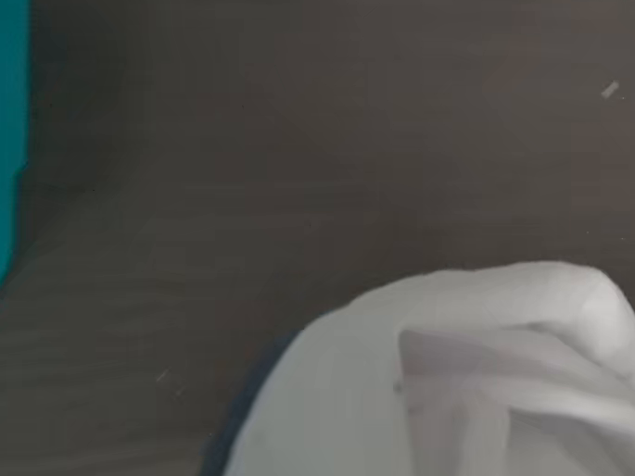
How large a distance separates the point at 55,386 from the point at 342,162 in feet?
0.65

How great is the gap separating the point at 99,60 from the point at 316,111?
135 mm

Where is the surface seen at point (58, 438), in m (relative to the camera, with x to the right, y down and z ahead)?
(-0.123, 0.096, 0.388)

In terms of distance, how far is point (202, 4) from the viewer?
484 millimetres

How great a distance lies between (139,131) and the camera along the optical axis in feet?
1.47

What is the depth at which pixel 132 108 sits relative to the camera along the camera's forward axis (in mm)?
453

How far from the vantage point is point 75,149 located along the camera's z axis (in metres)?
0.44

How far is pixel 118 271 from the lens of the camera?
0.42 metres

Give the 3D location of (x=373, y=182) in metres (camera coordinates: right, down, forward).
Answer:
(0.041, -0.037, 0.444)

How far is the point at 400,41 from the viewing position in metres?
0.49

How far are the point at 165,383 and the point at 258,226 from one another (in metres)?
0.10

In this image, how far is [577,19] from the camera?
1.660ft

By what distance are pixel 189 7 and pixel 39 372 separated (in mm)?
239

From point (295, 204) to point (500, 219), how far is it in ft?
0.47

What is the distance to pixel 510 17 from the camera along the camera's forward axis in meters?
0.50

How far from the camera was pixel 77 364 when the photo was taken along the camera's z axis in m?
0.40

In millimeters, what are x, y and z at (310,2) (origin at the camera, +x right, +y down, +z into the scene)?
(-1, -167, 491)

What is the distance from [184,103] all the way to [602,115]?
1.027 feet
